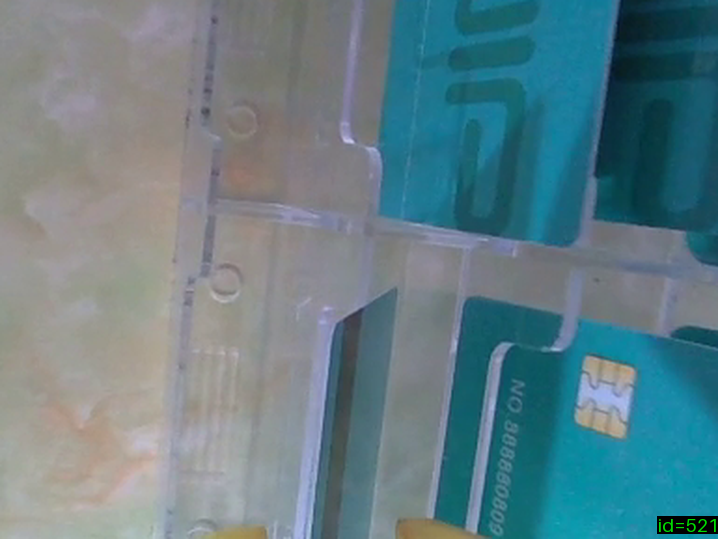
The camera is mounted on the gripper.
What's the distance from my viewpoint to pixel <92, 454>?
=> Around 6.5 in.
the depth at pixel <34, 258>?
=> Around 6.1 in.
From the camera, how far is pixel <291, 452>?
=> Around 6.9 in.
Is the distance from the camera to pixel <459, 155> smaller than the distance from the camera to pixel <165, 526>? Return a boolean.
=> True
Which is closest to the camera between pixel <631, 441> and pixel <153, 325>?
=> Pixel <631, 441>.
